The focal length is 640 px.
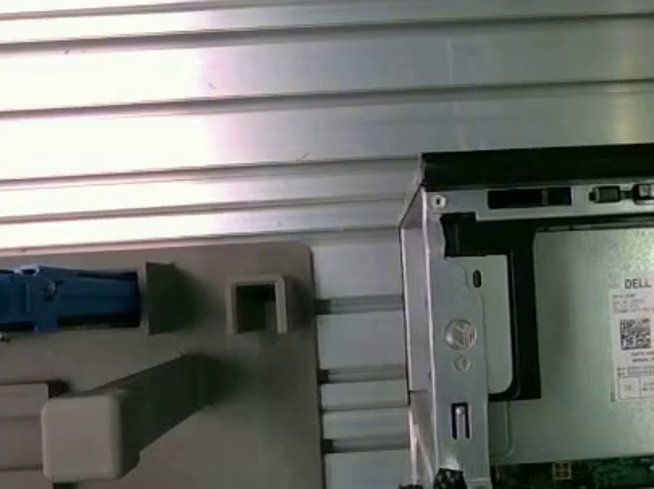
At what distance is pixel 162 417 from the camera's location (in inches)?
11.27

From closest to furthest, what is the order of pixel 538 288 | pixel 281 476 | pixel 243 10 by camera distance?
pixel 538 288 < pixel 281 476 < pixel 243 10

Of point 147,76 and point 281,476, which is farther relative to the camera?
point 147,76

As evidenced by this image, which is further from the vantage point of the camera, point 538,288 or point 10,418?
point 10,418

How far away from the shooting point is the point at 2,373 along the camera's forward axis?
370 mm

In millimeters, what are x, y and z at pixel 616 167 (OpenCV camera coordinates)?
(91, -24, 193)

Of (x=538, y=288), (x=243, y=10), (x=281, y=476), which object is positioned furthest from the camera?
(x=243, y=10)

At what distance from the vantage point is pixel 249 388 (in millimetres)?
362

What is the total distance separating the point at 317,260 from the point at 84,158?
14.6 cm

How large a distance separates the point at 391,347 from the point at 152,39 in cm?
22.6

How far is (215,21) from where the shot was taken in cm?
38.1

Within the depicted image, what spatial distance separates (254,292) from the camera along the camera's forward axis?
340 mm

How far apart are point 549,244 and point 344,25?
0.223m

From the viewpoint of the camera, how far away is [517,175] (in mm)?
195

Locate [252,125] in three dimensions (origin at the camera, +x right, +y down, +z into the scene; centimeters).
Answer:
(-4.2, -6.9, 37.6)

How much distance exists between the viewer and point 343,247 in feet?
1.208

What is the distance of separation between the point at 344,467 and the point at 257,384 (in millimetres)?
68

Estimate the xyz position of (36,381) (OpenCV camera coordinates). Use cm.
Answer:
(-16.1, 7.7, 36.8)

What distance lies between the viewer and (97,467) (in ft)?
0.737

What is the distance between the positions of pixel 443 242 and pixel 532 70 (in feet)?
0.704

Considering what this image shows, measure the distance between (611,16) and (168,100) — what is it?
26.3 cm

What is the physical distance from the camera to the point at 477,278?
19.4cm

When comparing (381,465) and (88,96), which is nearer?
(381,465)
